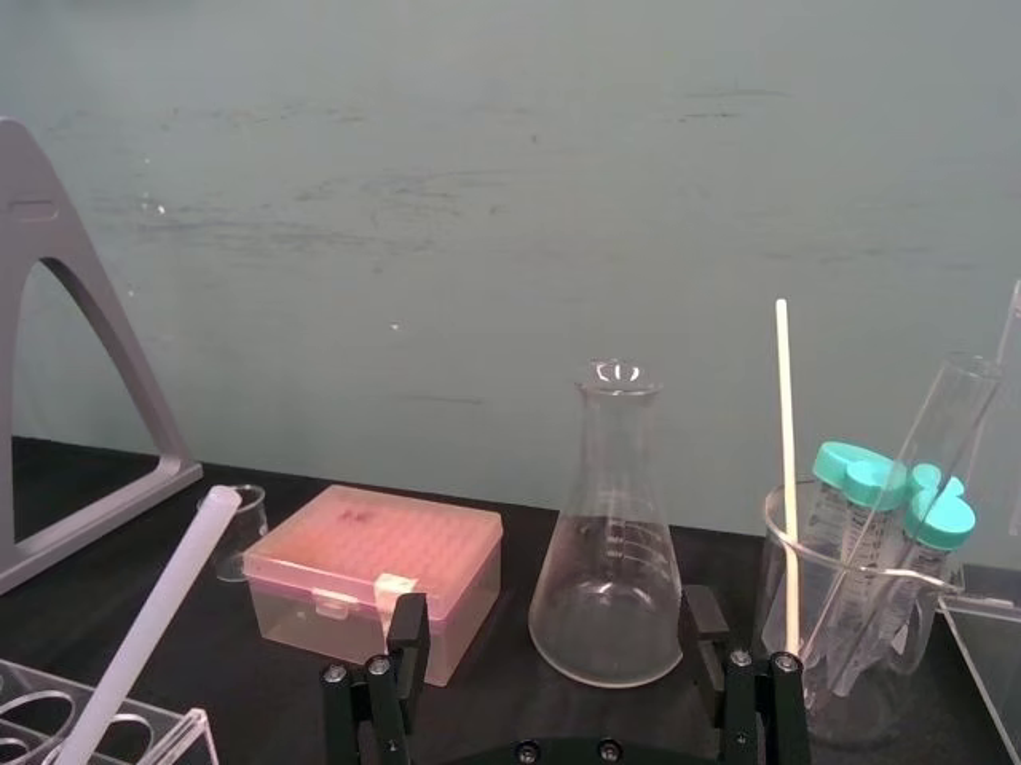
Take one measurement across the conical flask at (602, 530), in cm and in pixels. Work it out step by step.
Actual size ~ 15.8 cm
Opposite edges: (599, 362), (606, 687)
Size in the image = sqrt((606 - 599)**2 + (687 - 362)**2) = 325 px
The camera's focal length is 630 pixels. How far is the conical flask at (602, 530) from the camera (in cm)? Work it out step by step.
Depth = focal length * actual size / size in the image = 630 * 15.8 / 325 = 30.6 cm
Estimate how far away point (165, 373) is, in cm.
88.5
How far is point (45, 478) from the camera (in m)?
0.528
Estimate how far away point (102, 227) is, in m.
0.830
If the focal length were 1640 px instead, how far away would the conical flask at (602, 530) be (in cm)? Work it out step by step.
Depth = focal length * actual size / size in the image = 1640 * 15.8 / 325 = 79.7 cm
